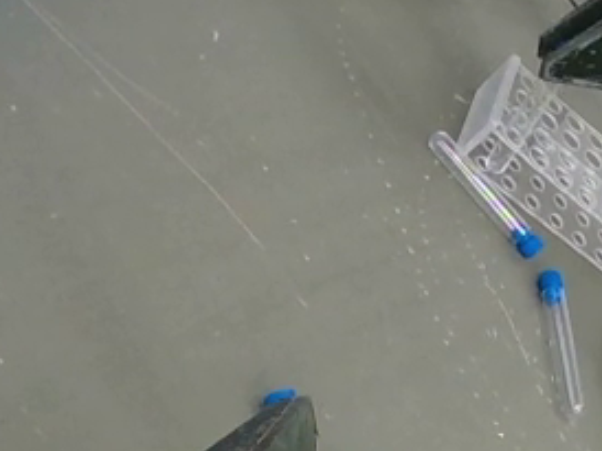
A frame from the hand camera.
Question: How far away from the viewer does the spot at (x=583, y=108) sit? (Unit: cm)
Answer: ~60.0 centimeters

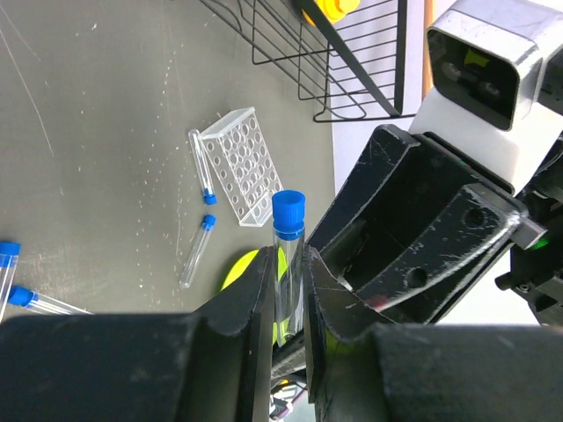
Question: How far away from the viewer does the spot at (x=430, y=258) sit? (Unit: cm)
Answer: ~14.0 centimeters

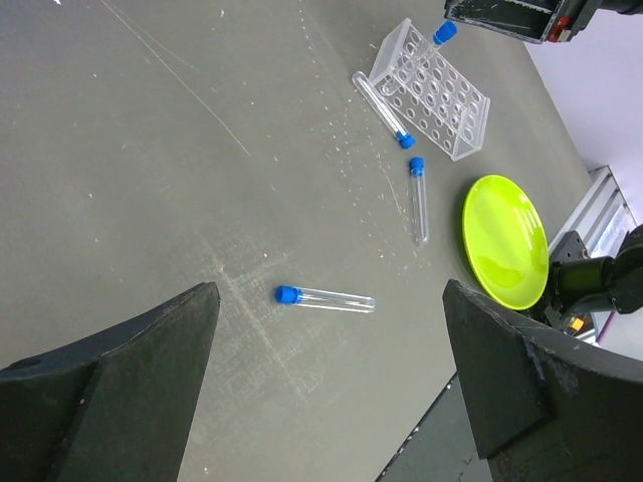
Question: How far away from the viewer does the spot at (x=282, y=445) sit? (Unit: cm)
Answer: ~26.7 centimeters

